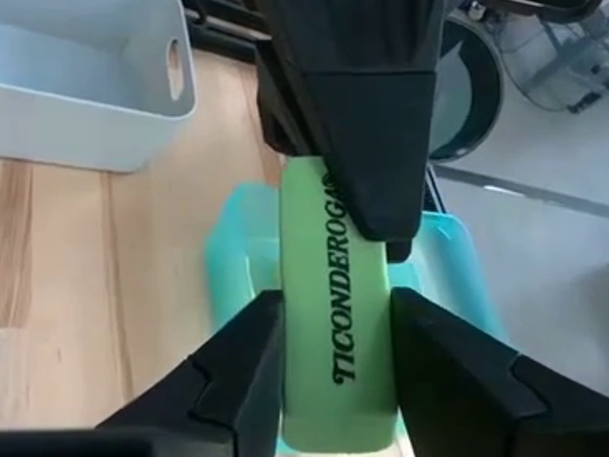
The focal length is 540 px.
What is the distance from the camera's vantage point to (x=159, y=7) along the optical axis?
0.426 meters

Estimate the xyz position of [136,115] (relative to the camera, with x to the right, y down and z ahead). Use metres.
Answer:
(-0.109, -0.073, 0.347)

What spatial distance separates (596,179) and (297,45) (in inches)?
140.16

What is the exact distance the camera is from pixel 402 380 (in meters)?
0.103

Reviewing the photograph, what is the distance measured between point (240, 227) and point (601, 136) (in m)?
3.882

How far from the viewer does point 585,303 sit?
2462mm

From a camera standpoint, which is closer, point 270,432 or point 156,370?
point 270,432

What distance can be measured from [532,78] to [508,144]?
711 millimetres

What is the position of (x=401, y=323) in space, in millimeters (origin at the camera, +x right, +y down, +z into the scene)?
(18, 18, 101)

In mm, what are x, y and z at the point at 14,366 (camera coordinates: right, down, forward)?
(-170, 81, 311)

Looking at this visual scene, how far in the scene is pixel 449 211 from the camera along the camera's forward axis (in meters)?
2.207

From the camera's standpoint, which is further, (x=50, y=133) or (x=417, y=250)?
(x=417, y=250)

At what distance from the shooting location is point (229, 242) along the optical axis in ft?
1.249

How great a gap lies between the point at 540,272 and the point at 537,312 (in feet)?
0.779

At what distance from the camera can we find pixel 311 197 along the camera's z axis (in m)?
0.112

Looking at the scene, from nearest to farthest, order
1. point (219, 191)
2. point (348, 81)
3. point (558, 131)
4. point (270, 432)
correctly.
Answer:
point (270, 432) → point (348, 81) → point (219, 191) → point (558, 131)

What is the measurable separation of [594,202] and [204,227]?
10.309 ft

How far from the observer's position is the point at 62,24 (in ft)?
1.397

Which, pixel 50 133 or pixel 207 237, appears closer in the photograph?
pixel 50 133

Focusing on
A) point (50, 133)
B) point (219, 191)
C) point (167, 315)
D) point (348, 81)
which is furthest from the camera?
point (219, 191)

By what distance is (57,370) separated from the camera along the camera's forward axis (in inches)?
12.74

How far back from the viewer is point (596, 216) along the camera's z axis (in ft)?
9.756

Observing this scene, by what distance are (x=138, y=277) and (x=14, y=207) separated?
0.094 meters
